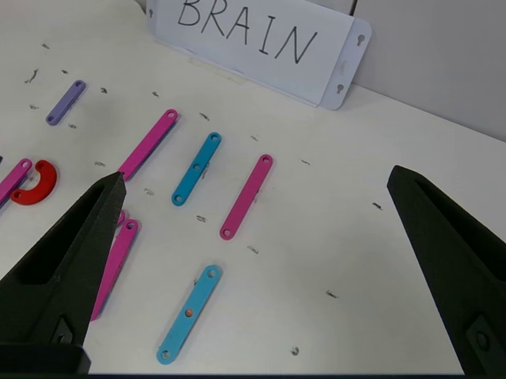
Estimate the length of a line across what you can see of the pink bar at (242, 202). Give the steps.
Physical span ≈ 13.0 cm
Endpoints: (223, 239), (268, 155)
Apparent span = √((268 − 223)² + (239 − 155)²) = 95 px
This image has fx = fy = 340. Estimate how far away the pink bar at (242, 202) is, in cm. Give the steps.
Depth = focal length × physical span ÷ apparent span = 340 × 13.0 ÷ 95 = 46.5 cm
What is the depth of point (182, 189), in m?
0.452
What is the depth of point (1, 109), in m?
0.539
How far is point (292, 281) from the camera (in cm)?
40.3
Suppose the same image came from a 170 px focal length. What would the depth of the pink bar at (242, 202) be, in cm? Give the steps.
Depth = focal length × physical span ÷ apparent span = 170 × 13.0 ÷ 95 = 23.3 cm
